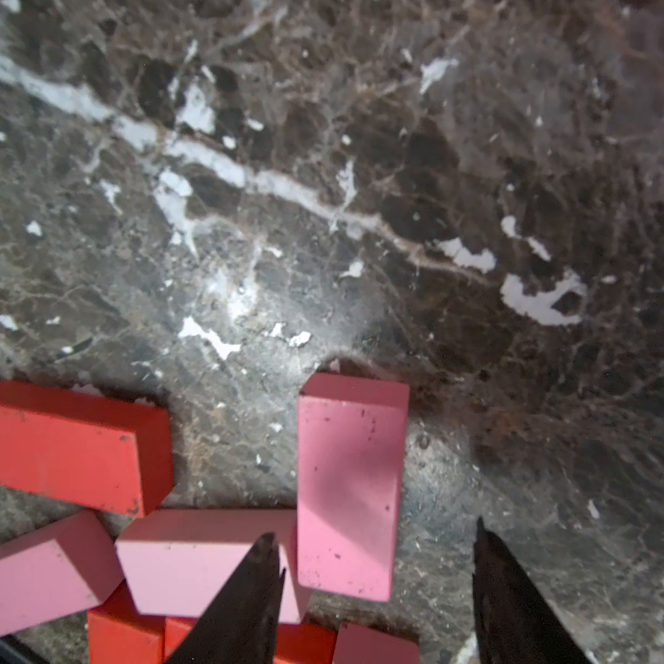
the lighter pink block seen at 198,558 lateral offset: Left: 5.6 centimeters.
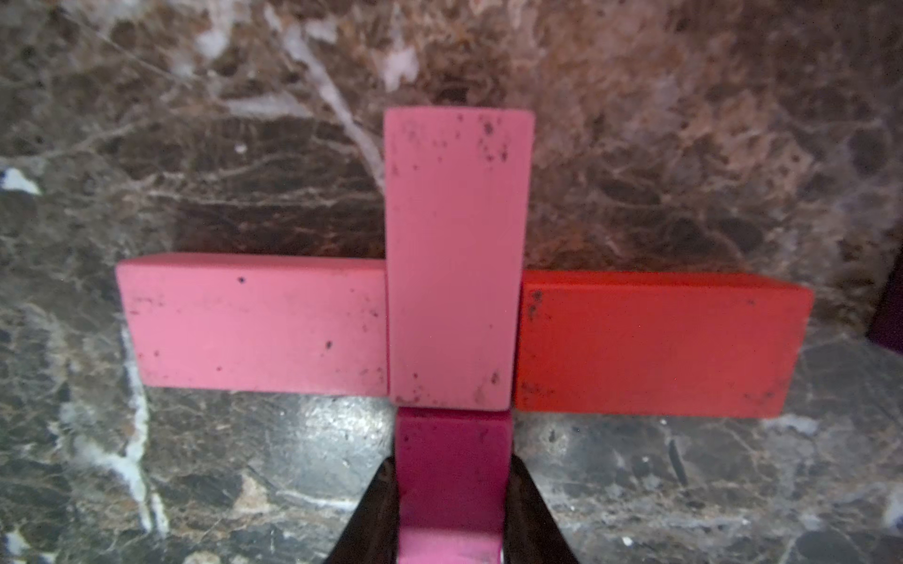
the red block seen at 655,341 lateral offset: Right: 4.5 centimeters.
